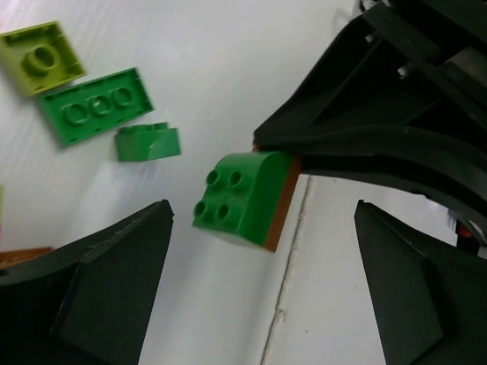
**Which way should I jog the tool to line it up with the green brick near (37, 56), left or right?**
left

**What is the projected distance from the fingertips to the green brick near (37, 56) along the approach direction? Give it in cm. Leave out the unit.**
8.8

